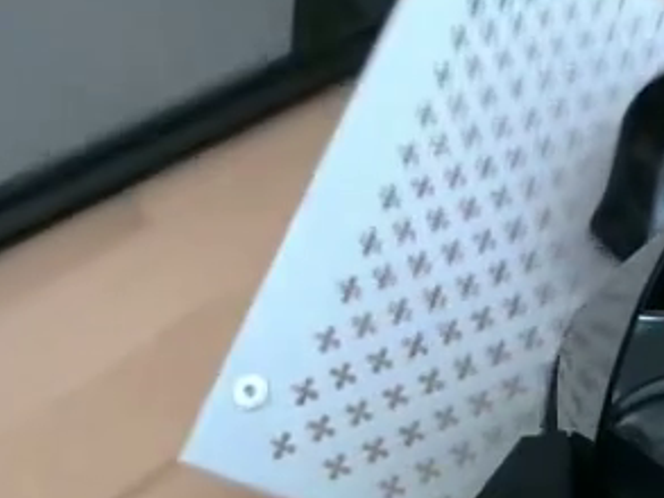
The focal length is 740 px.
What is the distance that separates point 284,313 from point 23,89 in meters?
0.213

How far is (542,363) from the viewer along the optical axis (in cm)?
21.0

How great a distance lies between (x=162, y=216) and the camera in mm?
362

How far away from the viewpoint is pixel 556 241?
0.732 feet

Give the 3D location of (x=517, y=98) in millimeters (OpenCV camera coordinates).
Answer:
(61, -49, 238)

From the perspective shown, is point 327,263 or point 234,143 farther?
point 234,143

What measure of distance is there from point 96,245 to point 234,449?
182 millimetres

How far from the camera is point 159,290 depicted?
1.150 ft

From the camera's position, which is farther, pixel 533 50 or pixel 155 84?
pixel 155 84

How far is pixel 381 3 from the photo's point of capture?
1.304ft

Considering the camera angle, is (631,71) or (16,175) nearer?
(631,71)

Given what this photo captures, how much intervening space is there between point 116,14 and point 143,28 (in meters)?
0.014

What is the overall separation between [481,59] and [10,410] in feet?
0.780

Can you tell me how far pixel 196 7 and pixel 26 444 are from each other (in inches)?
8.45

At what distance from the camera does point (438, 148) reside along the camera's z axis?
0.756 feet

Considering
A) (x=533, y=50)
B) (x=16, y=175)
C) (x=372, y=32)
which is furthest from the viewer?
(x=372, y=32)

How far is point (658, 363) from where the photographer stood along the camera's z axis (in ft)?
0.405

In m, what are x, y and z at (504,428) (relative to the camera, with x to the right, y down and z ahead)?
(0.049, 0.052, 0.203)

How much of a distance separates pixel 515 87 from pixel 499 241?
54mm

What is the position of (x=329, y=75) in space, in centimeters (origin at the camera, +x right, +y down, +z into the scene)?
(0.1, -8.5, 38.0)

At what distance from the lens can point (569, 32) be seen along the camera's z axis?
0.248m

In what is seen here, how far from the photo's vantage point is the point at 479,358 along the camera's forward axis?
20.9 centimetres

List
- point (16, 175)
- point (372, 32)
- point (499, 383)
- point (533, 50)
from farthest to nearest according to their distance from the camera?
point (372, 32), point (16, 175), point (533, 50), point (499, 383)
